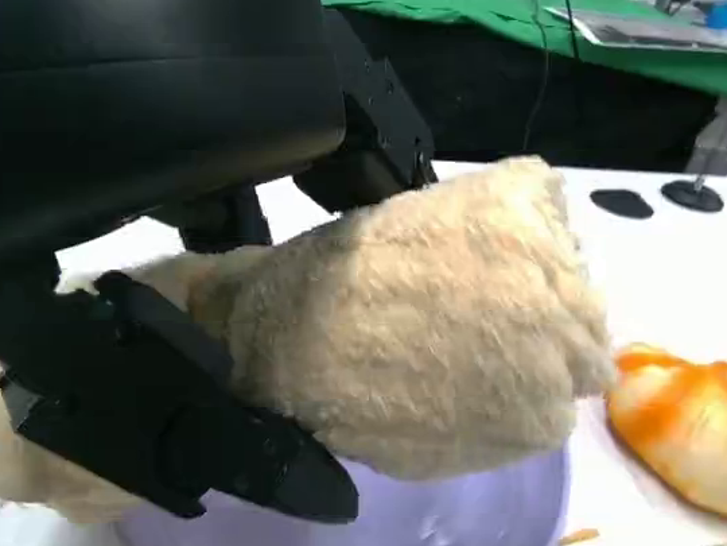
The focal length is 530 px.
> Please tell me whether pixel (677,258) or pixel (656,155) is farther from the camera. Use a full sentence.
Measured from the camera, the farther of pixel (677,258) and pixel (656,155) is pixel (656,155).
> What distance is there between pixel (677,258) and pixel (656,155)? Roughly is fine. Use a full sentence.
In the real scene, pixel (677,258) and pixel (656,155) are separated by 44cm, point to point.
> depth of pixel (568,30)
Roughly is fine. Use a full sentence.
From the viewpoint of this photo, pixel (568,30) is 73cm away.
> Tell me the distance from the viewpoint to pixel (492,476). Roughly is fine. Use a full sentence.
Pixel (492,476) is at a depth of 23cm.
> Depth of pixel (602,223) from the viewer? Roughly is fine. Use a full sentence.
Along the camera's viewing axis, pixel (602,223) is 46cm out.
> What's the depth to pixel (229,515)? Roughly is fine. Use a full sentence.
The range from the camera to pixel (229,515) is 20cm.
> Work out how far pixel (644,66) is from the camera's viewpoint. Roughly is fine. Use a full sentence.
The camera is separated from pixel (644,66) by 71cm.
